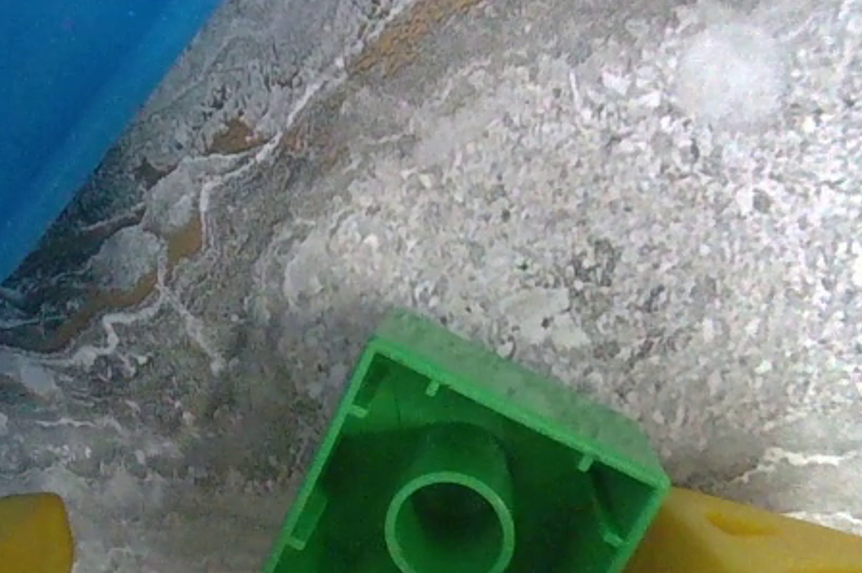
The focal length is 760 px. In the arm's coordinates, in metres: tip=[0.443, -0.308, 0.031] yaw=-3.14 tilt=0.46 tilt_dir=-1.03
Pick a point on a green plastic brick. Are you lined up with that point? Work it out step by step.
Green plastic brick: pixel (447, 529)
Spot straight below the gripper: (341, 535)
Gap right in the picture ≈ 0.013 m
Gap up in the picture ≈ 0.002 m
Picture right, in the arm's axes = (cos(yaw), sin(yaw)) = (cos(-3.14), sin(-3.14)) = (-1.000, -0.002)
Picture up, in the arm's axes = (-sin(yaw), cos(yaw)) = (0.002, -1.000)
Move = gap right × picture right + gap up × picture up = 0.013 × (-1.000, -0.002) + 0.002 × (0.002, -1.000) = (-0.013, -0.002) m
Goal = tip + move = (0.443, -0.308) + (-0.013, -0.002) = (0.430, -0.310) m
Distance to move = √((-0.013)² + (-0.002)²) = 0.013 m
Lined up (within 0.02 m)? 0.013 < 0.02, so yes
